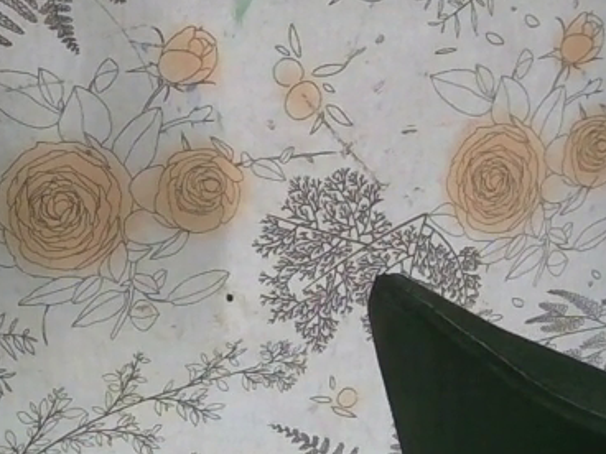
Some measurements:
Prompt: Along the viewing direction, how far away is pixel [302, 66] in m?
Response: 0.219 m.

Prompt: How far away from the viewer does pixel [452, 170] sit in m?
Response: 0.248 m.

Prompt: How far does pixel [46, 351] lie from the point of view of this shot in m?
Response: 0.203 m.

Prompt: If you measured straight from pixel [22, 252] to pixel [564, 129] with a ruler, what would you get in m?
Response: 0.188 m.

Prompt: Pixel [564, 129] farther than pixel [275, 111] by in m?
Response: 0.046 m.

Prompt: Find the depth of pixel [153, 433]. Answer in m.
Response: 0.222 m.

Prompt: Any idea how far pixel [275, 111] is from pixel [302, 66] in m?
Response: 0.016 m.

